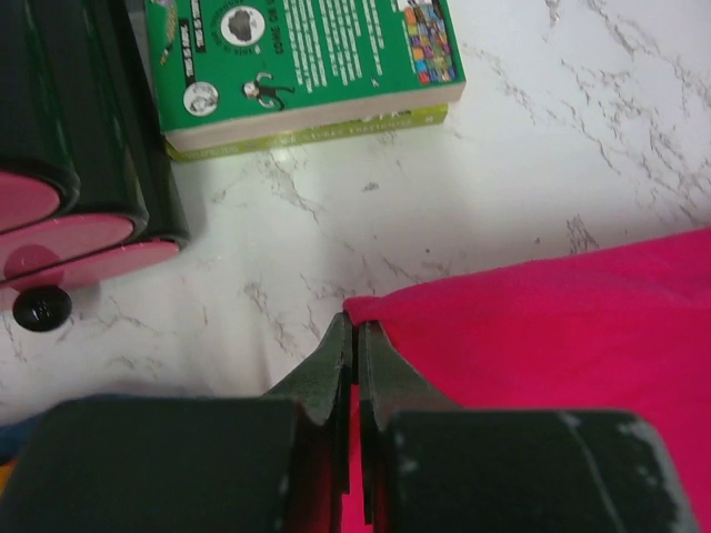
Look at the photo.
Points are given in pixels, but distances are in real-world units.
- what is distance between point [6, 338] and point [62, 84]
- That's roughly 8.3 inches.
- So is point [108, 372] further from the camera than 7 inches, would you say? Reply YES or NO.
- YES
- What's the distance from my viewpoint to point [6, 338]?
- Depth: 11.9 inches.
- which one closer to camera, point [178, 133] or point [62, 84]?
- Point [62, 84] is closest.
